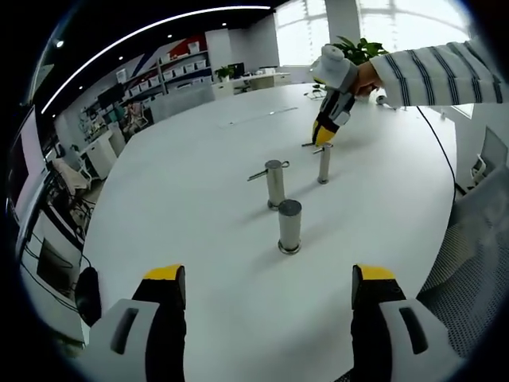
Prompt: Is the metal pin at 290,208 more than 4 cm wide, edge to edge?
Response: Nope

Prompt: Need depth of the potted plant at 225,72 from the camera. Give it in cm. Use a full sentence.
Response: From where the picture was taken, the potted plant at 225,72 is about 255.8 cm away.

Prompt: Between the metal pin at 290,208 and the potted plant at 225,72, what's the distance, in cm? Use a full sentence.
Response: The direct distance between the metal pin at 290,208 and the potted plant at 225,72 works out to 348.3 cm.

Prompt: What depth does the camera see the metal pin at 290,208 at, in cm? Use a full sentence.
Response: The metal pin at 290,208 lies at roughly 13.6 cm from the camera.

